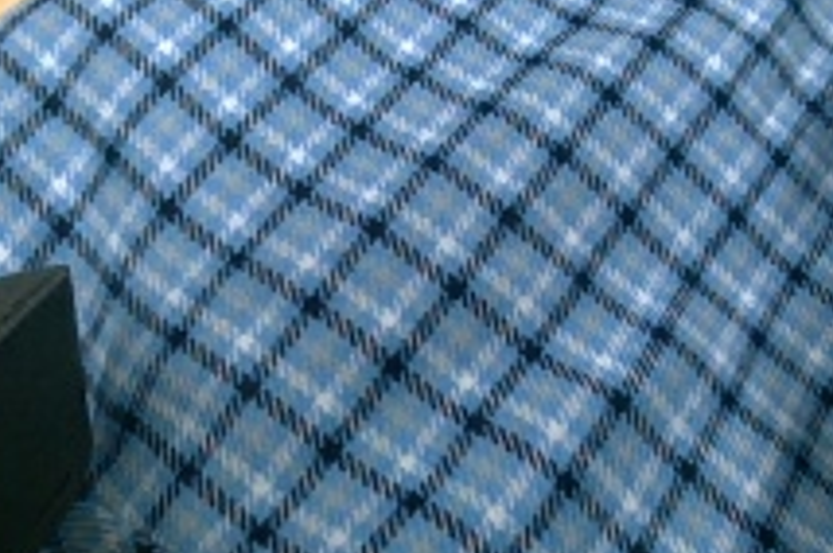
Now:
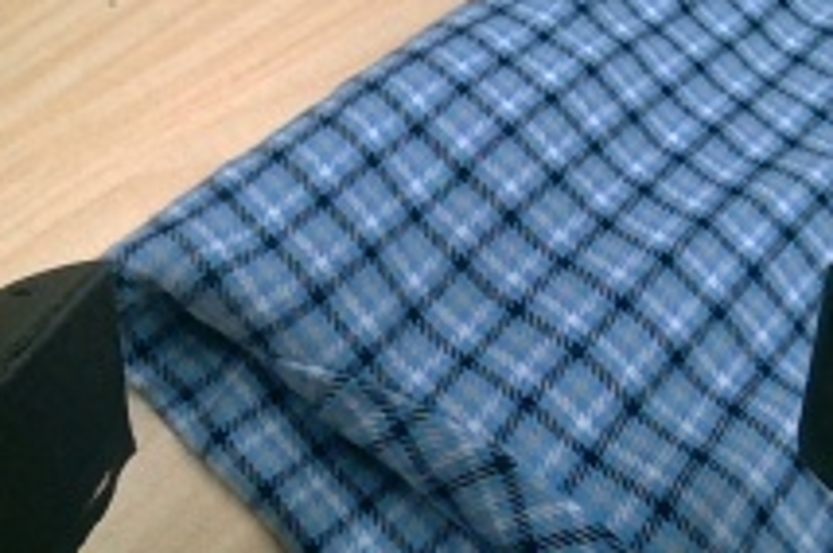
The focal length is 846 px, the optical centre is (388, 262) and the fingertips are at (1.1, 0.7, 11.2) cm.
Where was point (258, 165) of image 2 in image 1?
out of view
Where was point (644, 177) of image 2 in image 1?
[362, 110]
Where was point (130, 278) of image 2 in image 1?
out of view
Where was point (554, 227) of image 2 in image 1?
[228, 212]
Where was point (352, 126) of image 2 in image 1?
out of view
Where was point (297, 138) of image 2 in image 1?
out of view
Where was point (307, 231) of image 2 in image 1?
out of view
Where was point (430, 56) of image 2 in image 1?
out of view
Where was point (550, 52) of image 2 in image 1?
out of view
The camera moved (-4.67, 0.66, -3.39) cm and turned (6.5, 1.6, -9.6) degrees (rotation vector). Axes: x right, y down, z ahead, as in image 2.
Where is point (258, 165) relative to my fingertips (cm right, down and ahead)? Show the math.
In image 1: out of view, so can't triangulate
Estimated depth ~ 13.1 cm
Right of the camera = (x - centre x) * depth / focal length = (258 - 388) * 13.1 / 846 = -2.0 cm
Down from the camera = (y - centre y) * depth / focal length = (165 - 262) * 13.1 / 846 = -1.5 cm
Offset = (right, down, depth) - fingertips = (-2.0, -1.5, 13.1) - (1.1, 0.7, 11.2) = (-3.1, -2.2, 1.9) cm
Between the fingers? no
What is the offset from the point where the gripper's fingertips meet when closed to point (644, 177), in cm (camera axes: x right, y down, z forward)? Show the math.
In image 1: (362, 110)
Lens distortion: small
Without the rotation = (362, 110) rotated by (-6.5, -1.6, 9.6) degrees = (356, 203)
Parallax in x = 356 - 644 = -288 px
Pixels from centre = 356 - 388 = -32 px
Depth = (focal length * move right - pixels from centre * move ahead) / parallax = (846 * (-4.67) - (-32) * (-3.39)) / (-288) = (-3950.82 - 108.48) / (-288) = -4059.3 / (-288) = 14.1 cm
Right of the camera = (x - centre x) * depth / focal length = (644 - 388) * 14.1 / 846 = 4.3 cm
Down from the camera = (y - centre y) * depth / focal length = (177 - 262) * 14.1 / 846 = -1.4 cm
Offset = (right, down, depth) - fingertips = (4.3, -1.4, 14.1) - (1.1, 0.7, 11.2) = (3.2, -2.1, 2.9) cm
Between the fingers? no
